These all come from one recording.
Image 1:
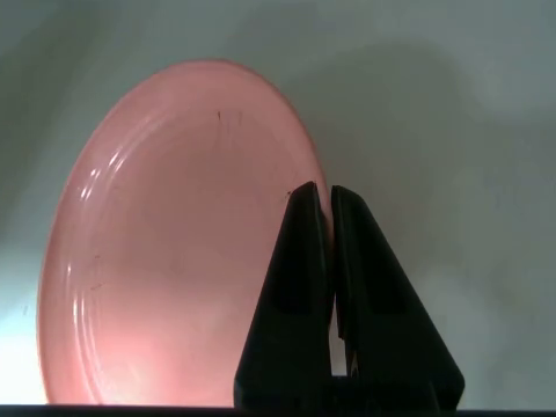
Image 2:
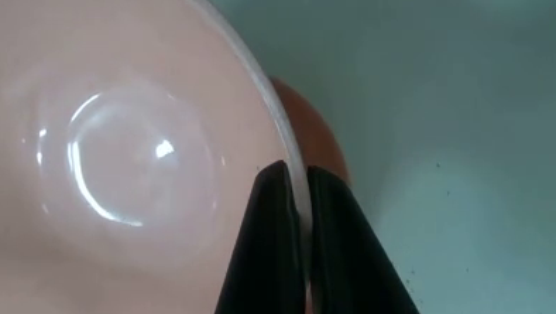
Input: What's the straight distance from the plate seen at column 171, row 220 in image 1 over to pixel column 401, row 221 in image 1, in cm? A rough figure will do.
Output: It comes to 11 cm.
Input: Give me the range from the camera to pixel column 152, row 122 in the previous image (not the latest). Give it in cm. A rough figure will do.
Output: Close to 18 cm.
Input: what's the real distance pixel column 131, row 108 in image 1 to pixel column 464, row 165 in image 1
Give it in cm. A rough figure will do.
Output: 16 cm or so.
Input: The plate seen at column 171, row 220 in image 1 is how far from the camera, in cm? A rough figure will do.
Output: About 18 cm.
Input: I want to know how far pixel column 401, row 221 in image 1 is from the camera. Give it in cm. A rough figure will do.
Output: Looks like 16 cm.
